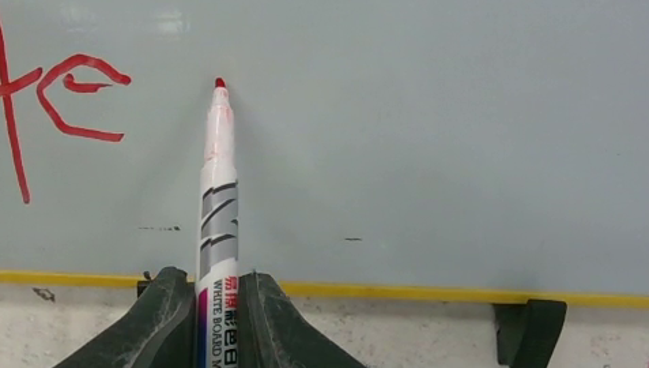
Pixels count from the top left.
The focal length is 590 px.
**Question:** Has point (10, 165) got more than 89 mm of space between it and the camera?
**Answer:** Yep

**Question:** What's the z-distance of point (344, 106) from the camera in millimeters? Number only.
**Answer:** 182

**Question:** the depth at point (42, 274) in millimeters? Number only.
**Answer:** 209

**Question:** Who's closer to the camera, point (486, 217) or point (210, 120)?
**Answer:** point (210, 120)

